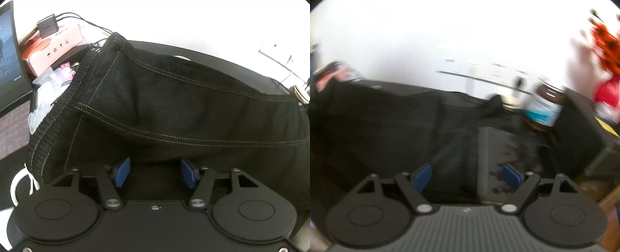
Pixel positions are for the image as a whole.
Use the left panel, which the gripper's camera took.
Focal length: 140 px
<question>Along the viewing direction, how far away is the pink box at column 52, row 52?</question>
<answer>Approx. 25.0 cm</answer>
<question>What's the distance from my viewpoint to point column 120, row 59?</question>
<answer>Approx. 16.6 cm</answer>
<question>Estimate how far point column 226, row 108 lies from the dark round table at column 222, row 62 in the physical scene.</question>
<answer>Approx. 20.3 cm</answer>
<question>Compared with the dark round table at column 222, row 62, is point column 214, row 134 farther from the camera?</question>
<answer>Nope</answer>
